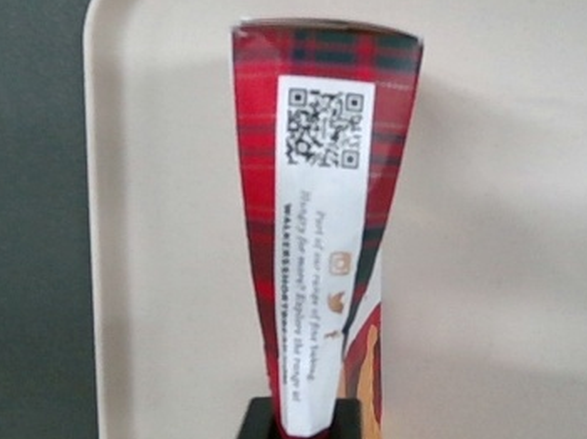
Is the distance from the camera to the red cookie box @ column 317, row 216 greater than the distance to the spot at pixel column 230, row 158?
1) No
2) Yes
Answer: 1
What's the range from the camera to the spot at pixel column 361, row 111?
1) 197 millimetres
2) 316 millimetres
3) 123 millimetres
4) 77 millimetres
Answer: 3
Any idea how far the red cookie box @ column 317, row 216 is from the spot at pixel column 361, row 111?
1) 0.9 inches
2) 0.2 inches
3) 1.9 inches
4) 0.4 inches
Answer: 1
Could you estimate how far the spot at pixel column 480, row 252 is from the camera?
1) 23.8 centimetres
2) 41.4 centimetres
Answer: 1
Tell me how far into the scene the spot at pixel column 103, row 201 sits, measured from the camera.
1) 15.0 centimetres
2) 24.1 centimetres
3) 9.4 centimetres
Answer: 2
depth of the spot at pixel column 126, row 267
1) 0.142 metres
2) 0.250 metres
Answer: 2
